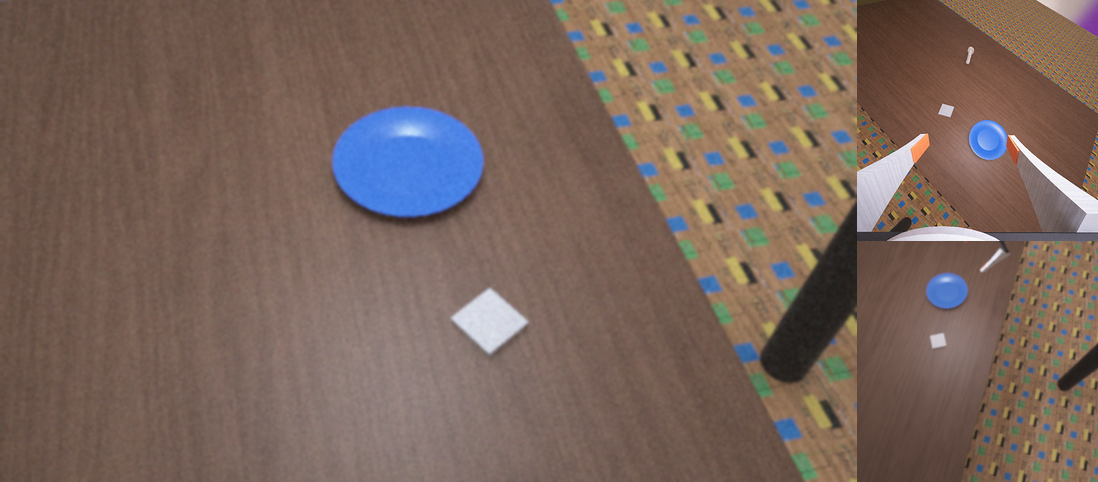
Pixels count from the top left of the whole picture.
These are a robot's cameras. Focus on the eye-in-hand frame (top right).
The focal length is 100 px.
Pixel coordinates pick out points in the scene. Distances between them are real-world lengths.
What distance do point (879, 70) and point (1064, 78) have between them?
95.71 inches

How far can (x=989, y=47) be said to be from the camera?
711mm

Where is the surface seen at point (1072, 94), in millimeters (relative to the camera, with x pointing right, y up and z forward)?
(1559, 432, 1692)

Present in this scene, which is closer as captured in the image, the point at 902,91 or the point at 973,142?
the point at 973,142

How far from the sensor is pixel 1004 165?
1.392 feet

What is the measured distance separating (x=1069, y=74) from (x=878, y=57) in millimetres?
2624

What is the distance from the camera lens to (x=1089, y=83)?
74.12 inches

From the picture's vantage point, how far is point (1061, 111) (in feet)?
1.93

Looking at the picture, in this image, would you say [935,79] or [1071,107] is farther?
[1071,107]

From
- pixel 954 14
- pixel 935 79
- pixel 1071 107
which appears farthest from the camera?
pixel 954 14

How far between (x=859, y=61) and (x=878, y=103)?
0.27m

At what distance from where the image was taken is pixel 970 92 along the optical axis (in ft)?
1.76

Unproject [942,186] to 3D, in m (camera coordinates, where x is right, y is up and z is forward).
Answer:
(-0.123, -0.230, 0.363)

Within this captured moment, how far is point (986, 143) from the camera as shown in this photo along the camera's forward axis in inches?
17.43

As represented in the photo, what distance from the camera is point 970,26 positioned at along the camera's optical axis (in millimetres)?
767

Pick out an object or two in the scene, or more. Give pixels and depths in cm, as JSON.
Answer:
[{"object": "bolt", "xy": [970, 51], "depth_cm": 61.7}, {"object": "plate", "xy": [988, 139], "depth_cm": 45.1}, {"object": "tile", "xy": [946, 110], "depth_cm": 46.8}]

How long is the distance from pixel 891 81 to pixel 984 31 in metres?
2.19

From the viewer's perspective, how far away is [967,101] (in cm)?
51.2
